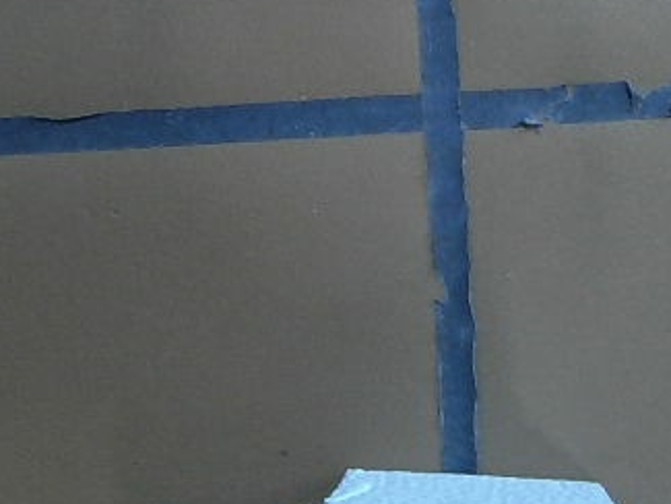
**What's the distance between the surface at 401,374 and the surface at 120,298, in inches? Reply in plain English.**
Straight-line distance, the surface at 401,374 to the surface at 120,298: 2.8 inches.

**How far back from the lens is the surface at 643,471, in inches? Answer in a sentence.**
The surface at 643,471 appears at a camera distance of 9.0 inches.

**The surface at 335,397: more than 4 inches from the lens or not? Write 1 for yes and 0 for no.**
1

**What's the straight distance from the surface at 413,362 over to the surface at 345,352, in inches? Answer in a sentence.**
A straight line from the surface at 413,362 to the surface at 345,352 would be 0.7 inches long.

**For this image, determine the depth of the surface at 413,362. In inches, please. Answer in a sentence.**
The z-distance from the camera to the surface at 413,362 is 9.3 inches.

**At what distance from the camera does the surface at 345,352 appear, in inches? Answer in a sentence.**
The surface at 345,352 is at a depth of 9.3 inches.

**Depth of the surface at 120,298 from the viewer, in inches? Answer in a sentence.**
Seen from the camera, the surface at 120,298 lies at a depth of 9.6 inches.

